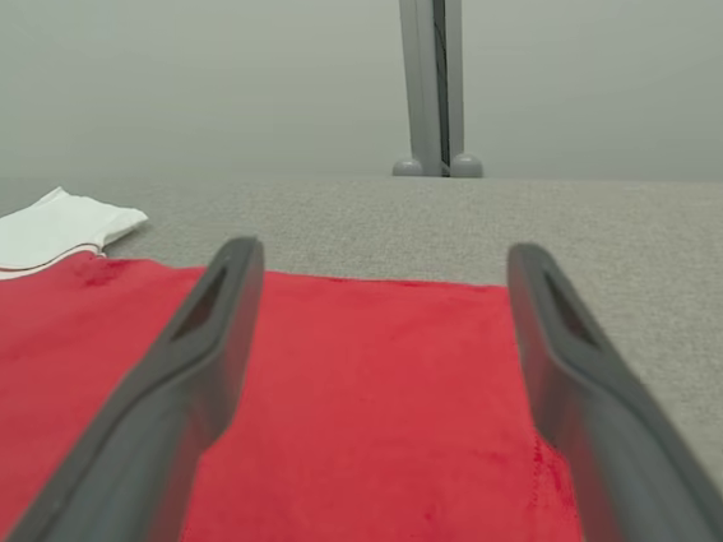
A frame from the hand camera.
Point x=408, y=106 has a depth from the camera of 71.6cm.
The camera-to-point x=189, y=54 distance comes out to 75.0cm.
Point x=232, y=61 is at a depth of 74.1cm.
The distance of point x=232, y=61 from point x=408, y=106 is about 22.0cm.
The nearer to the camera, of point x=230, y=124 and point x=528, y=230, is point x=528, y=230.
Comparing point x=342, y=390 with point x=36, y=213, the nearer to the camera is point x=342, y=390.
